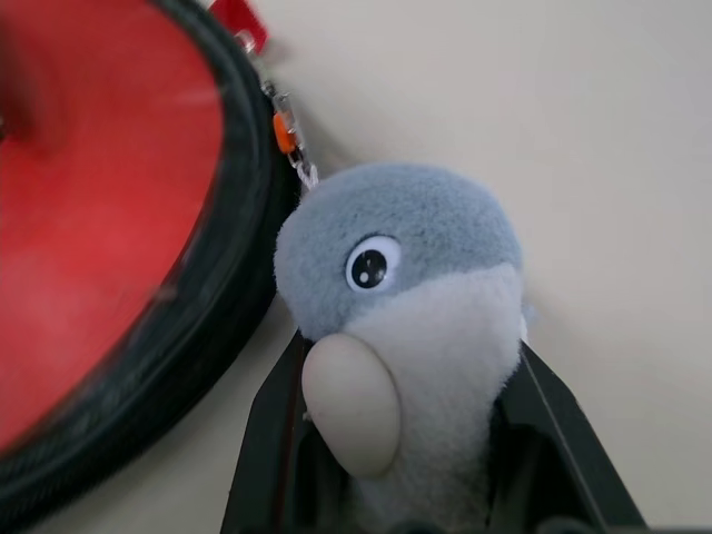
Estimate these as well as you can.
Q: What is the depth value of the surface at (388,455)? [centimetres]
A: That's 6.3 cm.
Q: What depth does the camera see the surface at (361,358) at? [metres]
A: 0.065 m from the camera.
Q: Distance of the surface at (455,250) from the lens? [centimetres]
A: About 6.9 cm from the camera.
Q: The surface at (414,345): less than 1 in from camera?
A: no
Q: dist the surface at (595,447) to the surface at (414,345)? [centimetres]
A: 2.8 cm
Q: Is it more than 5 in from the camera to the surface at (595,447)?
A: no
